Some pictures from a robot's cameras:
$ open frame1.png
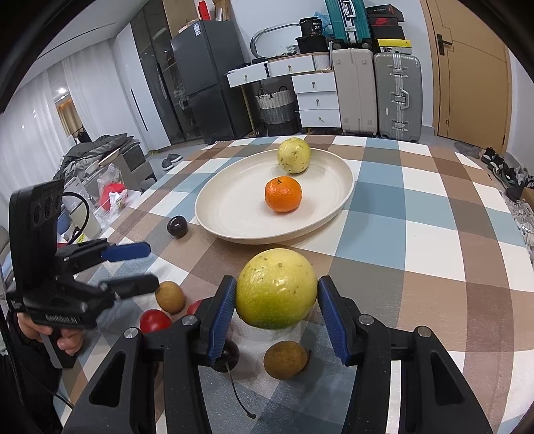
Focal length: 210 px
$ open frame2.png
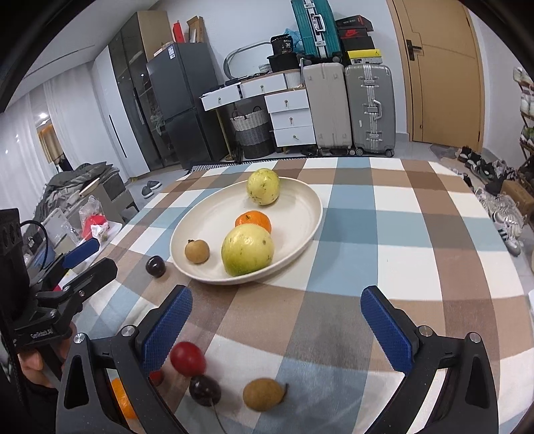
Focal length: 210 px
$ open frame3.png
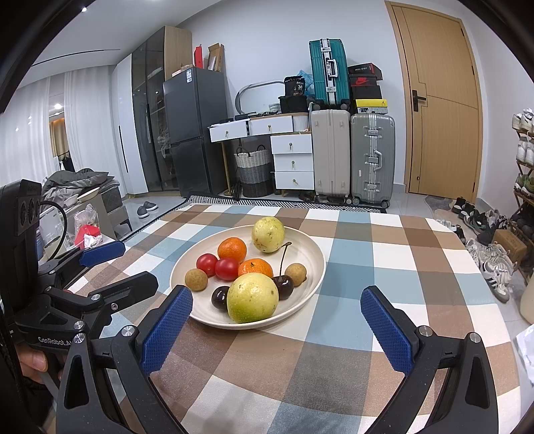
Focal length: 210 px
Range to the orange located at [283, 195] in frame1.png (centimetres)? About 23.4 centimetres.
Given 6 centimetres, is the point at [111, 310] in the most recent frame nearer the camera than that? No
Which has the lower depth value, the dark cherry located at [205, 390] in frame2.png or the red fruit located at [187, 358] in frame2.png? the dark cherry
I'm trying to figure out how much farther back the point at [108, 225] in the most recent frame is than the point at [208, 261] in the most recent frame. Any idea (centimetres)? Estimated 86.3 centimetres.
